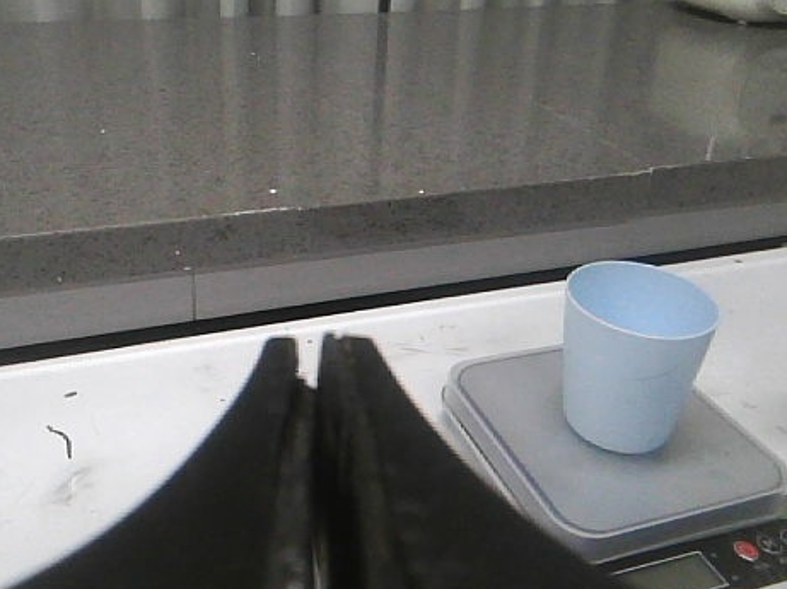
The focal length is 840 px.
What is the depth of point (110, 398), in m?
0.54
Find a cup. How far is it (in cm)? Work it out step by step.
Position in the image: (670, 321)
Edge pixels: (594, 445), (653, 266)
Apparent size = √((653 − 594)² + (445 − 266)²) = 188 px
Real size ≈ 10.3 cm
Depth = focal length × real size ÷ apparent size = 840 × 10.3 ÷ 188 = 46.0 cm
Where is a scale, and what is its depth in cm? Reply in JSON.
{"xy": [695, 521], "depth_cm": 42.1}
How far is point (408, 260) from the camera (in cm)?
65.0
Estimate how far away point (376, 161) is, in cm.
67.7
